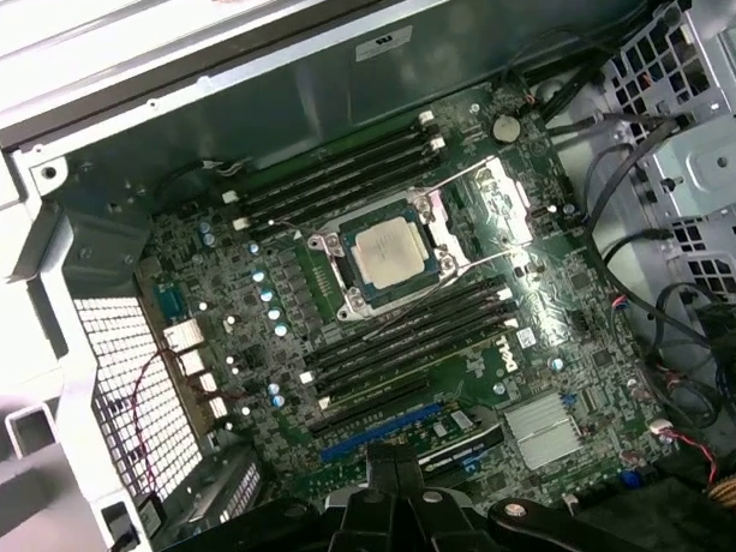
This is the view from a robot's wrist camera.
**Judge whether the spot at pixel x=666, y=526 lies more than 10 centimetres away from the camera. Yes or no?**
Yes

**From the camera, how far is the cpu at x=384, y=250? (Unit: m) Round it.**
Roughly 0.34 metres

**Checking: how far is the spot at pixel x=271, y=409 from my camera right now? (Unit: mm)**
Roughly 337 millimetres

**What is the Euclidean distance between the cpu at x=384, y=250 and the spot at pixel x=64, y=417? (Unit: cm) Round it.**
Roughly 21 centimetres

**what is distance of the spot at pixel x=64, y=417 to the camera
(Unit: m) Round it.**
Roughly 0.19 metres

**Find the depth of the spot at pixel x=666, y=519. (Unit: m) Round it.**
Roughly 0.28 metres

